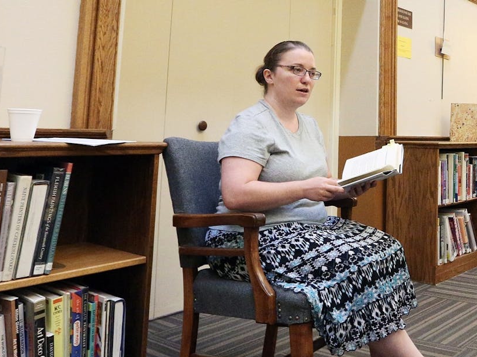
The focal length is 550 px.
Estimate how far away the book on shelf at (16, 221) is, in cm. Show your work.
Edge pixels: (21, 174), (11, 280)
Real size ≈ 26.6 cm
Size in the image = sqrt((21 - 11)^2 + (280 - 174)^2) = 106 px
Depth = focal length * real size / size in the image = 550 * 26.6 / 106 = 138.0 cm
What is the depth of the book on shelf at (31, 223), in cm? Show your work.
Edge pixels: (41, 180), (22, 277)
Real size ≈ 25.4 cm
Size in the image = sqrt((41 - 22)^2 + (277 - 180)^2) = 99 px
Depth = focal length * real size / size in the image = 550 * 25.4 / 99 = 141.1 cm
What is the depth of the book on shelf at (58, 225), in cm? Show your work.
Edge pixels: (69, 162), (47, 274)
Real size ≈ 30.4 cm
Size in the image = sqrt((69 - 47)^2 + (274 - 162)^2) = 114 px
Depth = focal length * real size / size in the image = 550 * 30.4 / 114 = 146.7 cm
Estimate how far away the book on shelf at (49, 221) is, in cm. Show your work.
Edge pixels: (56, 166), (37, 275)
Real size ≈ 29.0 cm
Size in the image = sqrt((56 - 37)^2 + (275 - 166)^2) = 111 px
Depth = focal length * real size / size in the image = 550 * 29.0 / 111 = 143.7 cm
